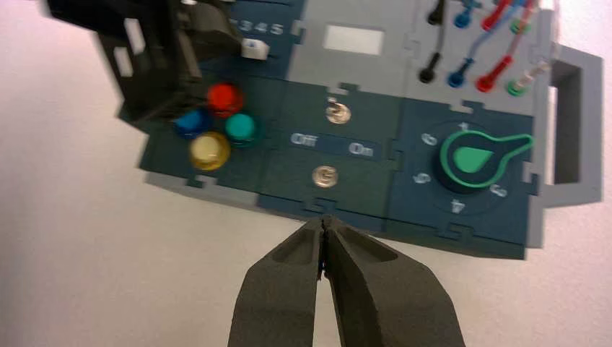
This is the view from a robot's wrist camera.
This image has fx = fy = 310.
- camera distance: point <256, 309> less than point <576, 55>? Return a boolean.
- True
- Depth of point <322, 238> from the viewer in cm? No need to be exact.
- Roughly 12 cm.
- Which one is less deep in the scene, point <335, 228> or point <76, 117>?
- Point <335, 228>.
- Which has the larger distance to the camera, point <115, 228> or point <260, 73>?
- Point <115, 228>.
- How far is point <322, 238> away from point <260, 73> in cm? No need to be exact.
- Roughly 20 cm.
